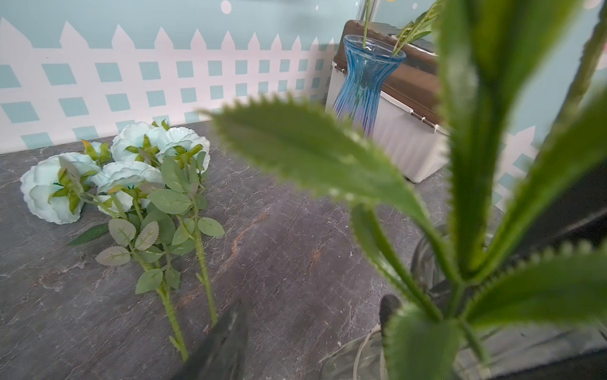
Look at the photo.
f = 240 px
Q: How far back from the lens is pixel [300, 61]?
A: Approximately 63.7 cm.
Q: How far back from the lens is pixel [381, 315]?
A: Approximately 9.5 cm.
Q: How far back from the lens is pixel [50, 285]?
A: Approximately 25.9 cm.
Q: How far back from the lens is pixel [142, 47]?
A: Approximately 41.6 cm.
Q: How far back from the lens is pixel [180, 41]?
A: Approximately 44.4 cm.
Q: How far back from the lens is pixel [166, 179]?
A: Approximately 28.9 cm.
